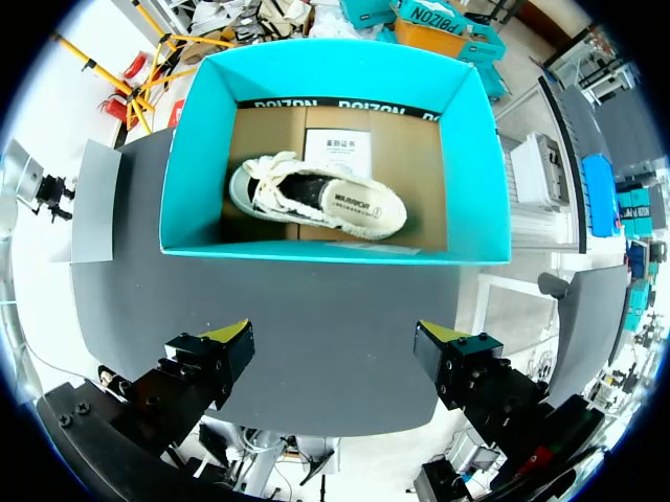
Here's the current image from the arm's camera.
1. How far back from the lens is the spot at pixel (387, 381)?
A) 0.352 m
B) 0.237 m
A)
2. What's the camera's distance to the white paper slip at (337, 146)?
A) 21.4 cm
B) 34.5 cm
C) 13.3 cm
B)
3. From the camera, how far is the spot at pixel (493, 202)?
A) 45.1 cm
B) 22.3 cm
B)
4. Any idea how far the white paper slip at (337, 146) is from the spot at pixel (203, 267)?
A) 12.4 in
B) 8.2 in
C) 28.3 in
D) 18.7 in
A)
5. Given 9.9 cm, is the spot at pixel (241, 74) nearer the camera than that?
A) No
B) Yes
A)
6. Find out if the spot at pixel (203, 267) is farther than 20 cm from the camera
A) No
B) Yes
B)
